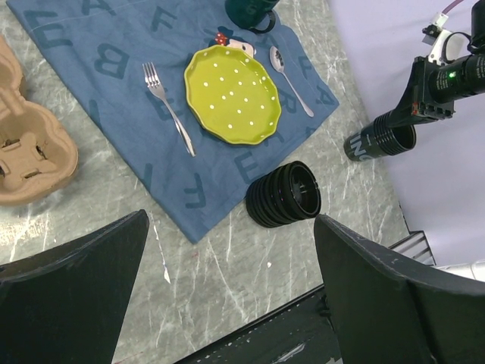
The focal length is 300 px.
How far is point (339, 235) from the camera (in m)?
0.113
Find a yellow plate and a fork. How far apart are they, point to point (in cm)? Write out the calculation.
Yellow plate: pixel (233, 100), depth ≈ 54.9 cm
Fork: pixel (154, 83), depth ≈ 48.2 cm
Difference across the image ≈ 12.7 cm
Depth difference = 54.9 - 48.2 = 6.7 cm
Straight-line distance = √(difference across the image² + depth difference²) = √(12.7² + 6.7²) = 14.4 cm
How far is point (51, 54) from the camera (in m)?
0.411
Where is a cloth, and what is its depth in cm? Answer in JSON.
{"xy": [96, 42], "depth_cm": 44.9}
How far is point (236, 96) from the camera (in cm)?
55.5
